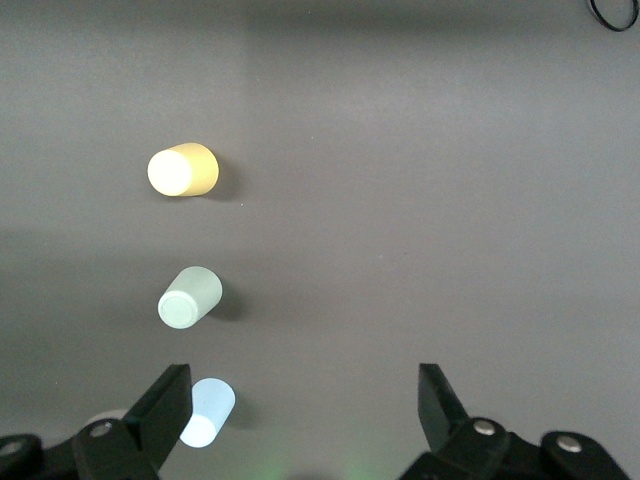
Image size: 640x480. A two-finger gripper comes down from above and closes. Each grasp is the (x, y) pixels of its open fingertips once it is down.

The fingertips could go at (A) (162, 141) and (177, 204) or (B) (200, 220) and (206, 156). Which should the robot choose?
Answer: A

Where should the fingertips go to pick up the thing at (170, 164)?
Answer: [[175, 140], [189, 202]]

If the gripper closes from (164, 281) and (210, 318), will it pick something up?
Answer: Yes

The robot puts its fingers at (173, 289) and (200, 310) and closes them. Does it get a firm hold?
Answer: No

